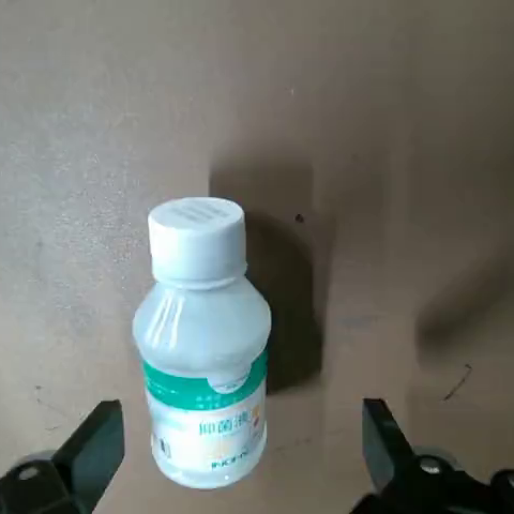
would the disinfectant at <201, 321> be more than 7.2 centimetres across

no

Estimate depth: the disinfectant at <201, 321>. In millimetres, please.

124 millimetres

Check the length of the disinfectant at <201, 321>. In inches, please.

4.0 inches

